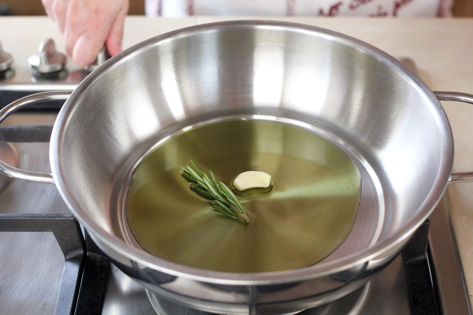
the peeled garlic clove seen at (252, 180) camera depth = 0.458 m.
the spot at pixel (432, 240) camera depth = 0.424 m.
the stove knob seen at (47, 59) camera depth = 0.550 m.
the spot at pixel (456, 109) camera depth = 0.545 m.
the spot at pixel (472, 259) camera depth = 0.429 m.
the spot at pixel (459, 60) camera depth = 0.597 m.
